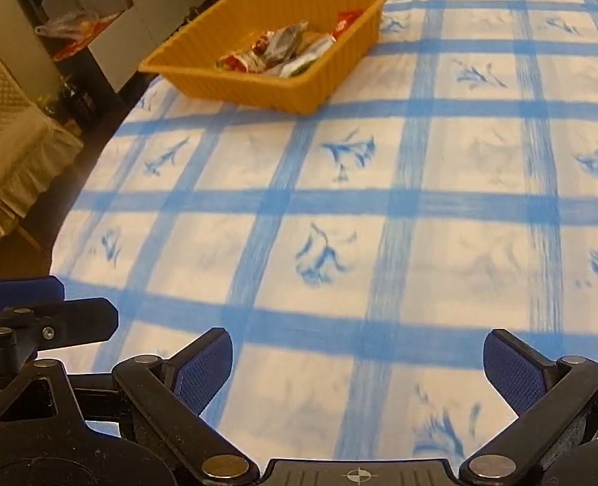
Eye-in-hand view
<question>For this image, determine the depth of the spot at pixel (430, 245). Give it in cm.</question>
<answer>32.4 cm.</answer>
<question>how far away is the snacks at (281, 49) from the camera in this shot
Give it in cm.</question>
<answer>51.2 cm.</answer>
<question>Tell me: the spot at pixel (452, 308) or the spot at pixel (64, 228), which is nearer the camera?</question>
<answer>The spot at pixel (452, 308).</answer>
<question>What's the difference between how far the spot at pixel (47, 136) is and how far the spot at pixel (268, 12) is from the camera in cm?</question>
<answer>96.0 cm.</answer>
<question>Along the viewing direction, how far away is the spot at pixel (349, 79) in cm?</question>
<answer>47.7 cm.</answer>
